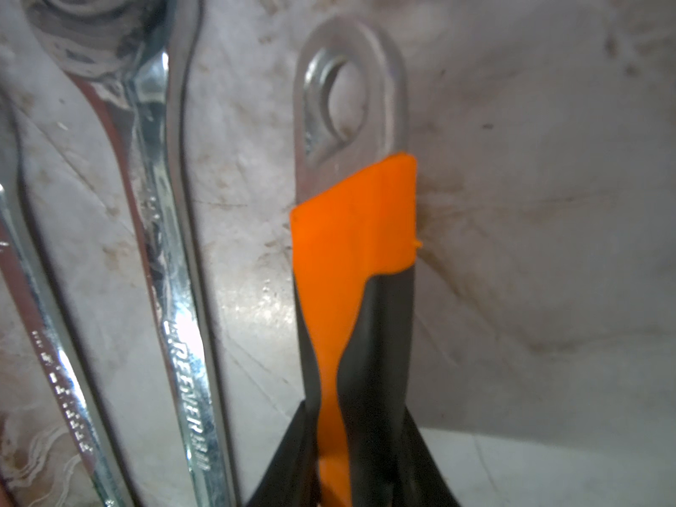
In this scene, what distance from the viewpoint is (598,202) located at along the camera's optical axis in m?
0.06

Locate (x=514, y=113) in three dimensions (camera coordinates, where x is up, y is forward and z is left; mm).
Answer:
(29, 60, -39)

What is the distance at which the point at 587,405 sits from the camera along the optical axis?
3.07 inches

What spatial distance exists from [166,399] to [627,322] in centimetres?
15.9

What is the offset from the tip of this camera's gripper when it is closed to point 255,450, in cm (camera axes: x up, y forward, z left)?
(-2.5, 2.4, 4.0)

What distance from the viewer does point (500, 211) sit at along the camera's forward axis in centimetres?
6.7

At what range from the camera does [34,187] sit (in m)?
0.10

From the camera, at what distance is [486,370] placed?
82mm

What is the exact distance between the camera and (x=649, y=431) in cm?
7.6

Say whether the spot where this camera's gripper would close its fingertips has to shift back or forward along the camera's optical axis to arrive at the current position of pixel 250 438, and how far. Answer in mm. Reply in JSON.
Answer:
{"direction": "forward", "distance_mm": 22}

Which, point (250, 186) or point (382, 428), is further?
point (250, 186)

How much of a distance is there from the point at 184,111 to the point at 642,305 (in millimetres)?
127

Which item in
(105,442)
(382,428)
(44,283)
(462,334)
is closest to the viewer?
(382,428)

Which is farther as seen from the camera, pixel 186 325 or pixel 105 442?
pixel 105 442

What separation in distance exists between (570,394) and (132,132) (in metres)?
0.14

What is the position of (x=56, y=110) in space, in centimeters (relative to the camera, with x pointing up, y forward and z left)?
(3.9, 8.9, 8.3)

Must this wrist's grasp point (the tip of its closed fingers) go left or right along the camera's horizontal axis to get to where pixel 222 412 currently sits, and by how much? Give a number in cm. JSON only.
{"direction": "left", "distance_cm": 5.2}

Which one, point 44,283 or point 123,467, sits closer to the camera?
point 44,283

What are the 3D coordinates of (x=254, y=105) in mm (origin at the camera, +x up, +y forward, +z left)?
(35, 74, 21)

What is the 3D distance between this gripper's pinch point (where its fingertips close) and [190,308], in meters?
0.06

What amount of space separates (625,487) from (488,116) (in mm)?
114

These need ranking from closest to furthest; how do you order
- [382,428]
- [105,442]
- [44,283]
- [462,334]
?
1. [382,428]
2. [462,334]
3. [44,283]
4. [105,442]

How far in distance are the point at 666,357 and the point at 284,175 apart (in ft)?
0.36

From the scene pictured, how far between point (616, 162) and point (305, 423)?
9.6cm

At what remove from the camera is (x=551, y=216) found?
6.5 cm

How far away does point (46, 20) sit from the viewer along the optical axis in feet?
0.26

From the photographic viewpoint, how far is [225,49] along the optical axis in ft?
0.23
